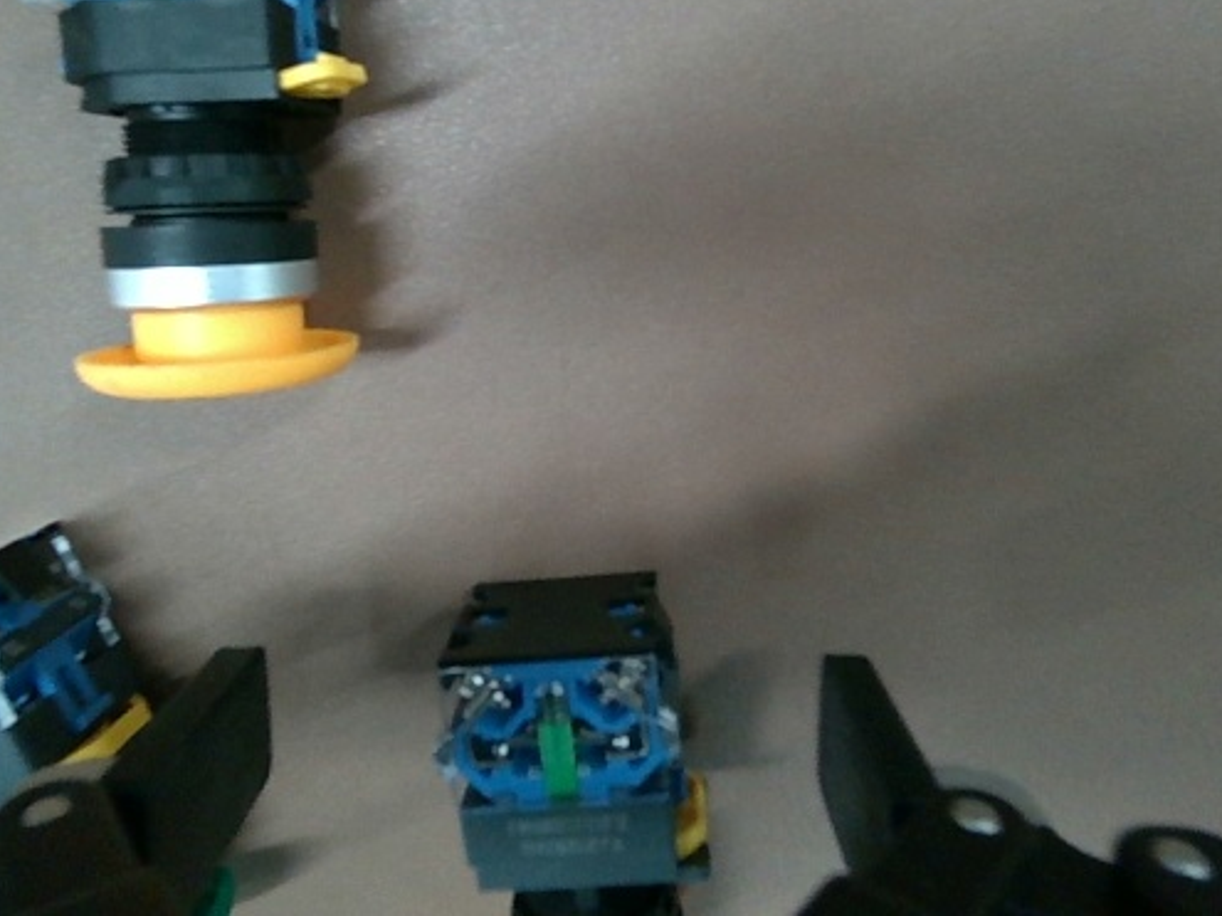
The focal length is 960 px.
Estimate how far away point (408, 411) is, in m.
0.163
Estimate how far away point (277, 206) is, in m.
0.134
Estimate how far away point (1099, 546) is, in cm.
16.0
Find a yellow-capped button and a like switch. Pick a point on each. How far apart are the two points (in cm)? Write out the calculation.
Yellow-capped button: pixel (178, 99), depth ~ 12.4 cm
Like switch: pixel (559, 756), depth ~ 14.2 cm
Difference across the image ~ 10.6 cm
Depth difference = 14.2 - 12.4 = 1.8 cm
Total distance = sqrt(difference across the image**2 + depth difference**2) = sqrt(10.6**2 + 1.8**2) = 10.8 cm
